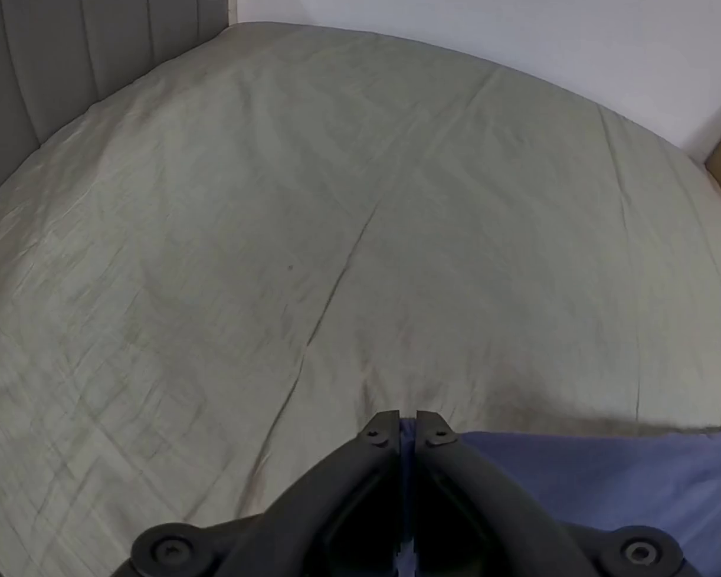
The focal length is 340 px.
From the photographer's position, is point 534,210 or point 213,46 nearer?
point 534,210

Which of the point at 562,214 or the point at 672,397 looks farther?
the point at 562,214

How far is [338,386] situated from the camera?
0.204 m

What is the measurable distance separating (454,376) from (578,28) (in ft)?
2.862

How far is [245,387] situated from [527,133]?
496 millimetres

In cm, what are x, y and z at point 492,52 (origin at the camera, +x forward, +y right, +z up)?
(64.8, 31.3, 58.9)

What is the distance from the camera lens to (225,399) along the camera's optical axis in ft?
0.630

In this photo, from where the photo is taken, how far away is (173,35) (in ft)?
1.697

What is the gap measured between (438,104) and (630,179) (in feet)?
1.140

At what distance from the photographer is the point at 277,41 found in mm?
581

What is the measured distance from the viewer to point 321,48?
558 millimetres

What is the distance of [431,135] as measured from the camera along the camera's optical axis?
38.1 centimetres

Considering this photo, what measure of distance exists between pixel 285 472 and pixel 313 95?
0.446 metres

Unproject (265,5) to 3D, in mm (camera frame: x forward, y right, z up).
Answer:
(669, -291, 752)

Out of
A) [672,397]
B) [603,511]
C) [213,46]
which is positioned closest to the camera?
[603,511]

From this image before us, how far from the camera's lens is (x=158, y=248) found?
250mm

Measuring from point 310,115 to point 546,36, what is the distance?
665 mm

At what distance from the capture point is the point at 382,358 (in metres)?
0.216

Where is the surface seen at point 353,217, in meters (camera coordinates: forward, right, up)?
(0.286, -0.007, 0.061)

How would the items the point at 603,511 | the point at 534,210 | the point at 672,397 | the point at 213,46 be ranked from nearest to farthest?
the point at 603,511 < the point at 672,397 < the point at 534,210 < the point at 213,46

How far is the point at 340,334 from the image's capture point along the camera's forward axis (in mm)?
223

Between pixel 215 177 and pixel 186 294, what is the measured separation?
0.442 feet

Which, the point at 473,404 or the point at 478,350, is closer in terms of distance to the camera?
the point at 473,404
